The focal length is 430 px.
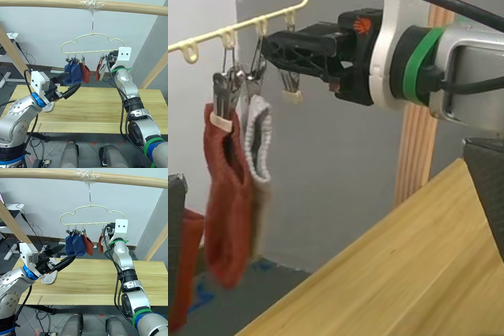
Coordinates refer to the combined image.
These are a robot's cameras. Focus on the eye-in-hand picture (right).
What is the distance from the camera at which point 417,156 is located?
24.55 inches

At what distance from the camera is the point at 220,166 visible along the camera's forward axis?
371 mm

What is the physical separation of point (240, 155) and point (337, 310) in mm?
177

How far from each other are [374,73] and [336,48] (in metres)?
0.031

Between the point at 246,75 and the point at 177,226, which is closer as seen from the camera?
the point at 177,226

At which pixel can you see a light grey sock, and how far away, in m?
(260, 142), 0.373 m

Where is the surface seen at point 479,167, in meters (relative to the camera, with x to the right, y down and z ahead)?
(0.033, 0.000, 0.104)

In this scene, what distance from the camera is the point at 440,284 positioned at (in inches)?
18.21

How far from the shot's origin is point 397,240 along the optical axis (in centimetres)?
51.5

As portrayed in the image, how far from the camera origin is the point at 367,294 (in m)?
0.443

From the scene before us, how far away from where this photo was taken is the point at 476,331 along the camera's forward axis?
41.9 cm

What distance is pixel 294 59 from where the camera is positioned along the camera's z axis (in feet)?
0.989

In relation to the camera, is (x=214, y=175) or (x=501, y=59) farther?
(x=214, y=175)

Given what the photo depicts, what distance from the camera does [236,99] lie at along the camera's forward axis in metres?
0.344

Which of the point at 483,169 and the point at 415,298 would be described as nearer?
the point at 483,169

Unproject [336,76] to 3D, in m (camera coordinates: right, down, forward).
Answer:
(0.000, -0.064, 0.300)

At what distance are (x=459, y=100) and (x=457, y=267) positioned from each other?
268mm

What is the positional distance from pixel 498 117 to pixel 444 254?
0.274 meters
